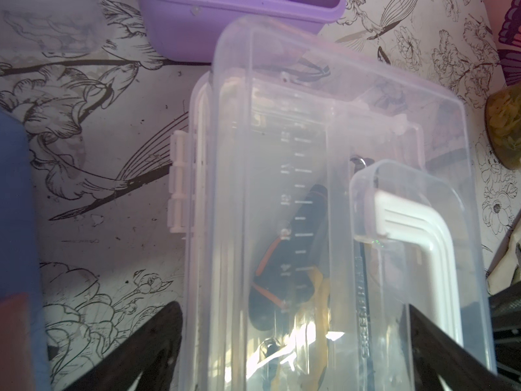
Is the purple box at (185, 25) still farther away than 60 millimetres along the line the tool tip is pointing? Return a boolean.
True

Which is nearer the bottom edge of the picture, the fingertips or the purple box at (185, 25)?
The fingertips

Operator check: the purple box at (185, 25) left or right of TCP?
Left

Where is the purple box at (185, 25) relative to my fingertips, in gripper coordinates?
72 millimetres left; 116 millimetres up; 120 millimetres forward

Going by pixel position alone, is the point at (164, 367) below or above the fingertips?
Below

